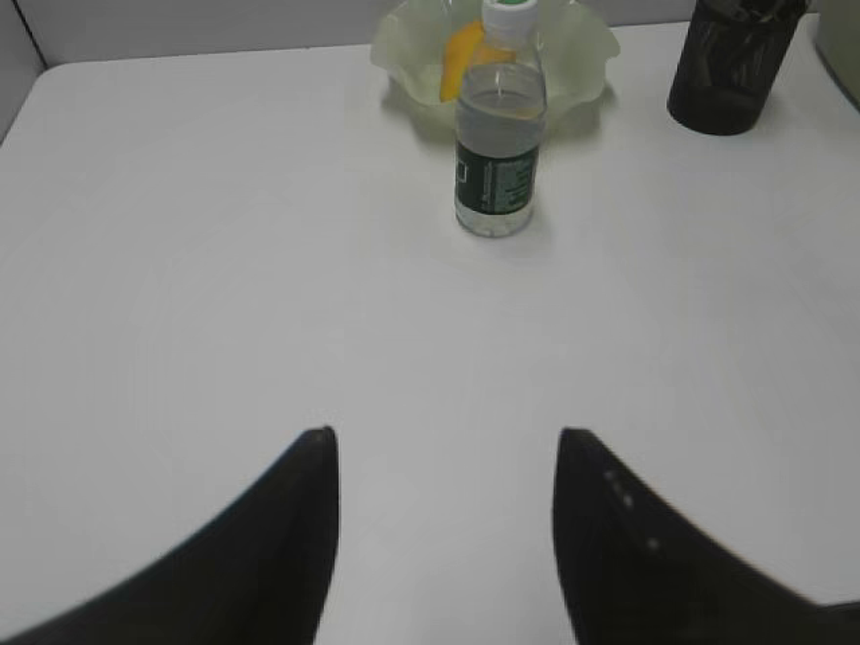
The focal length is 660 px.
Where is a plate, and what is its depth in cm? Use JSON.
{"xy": [578, 55], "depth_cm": 59.6}
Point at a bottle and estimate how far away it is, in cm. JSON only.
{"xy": [500, 135], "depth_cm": 42.6}
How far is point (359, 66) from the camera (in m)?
0.65
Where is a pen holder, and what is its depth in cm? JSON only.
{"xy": [726, 69], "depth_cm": 53.2}
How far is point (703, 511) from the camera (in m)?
0.35
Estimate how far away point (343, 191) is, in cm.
52.7
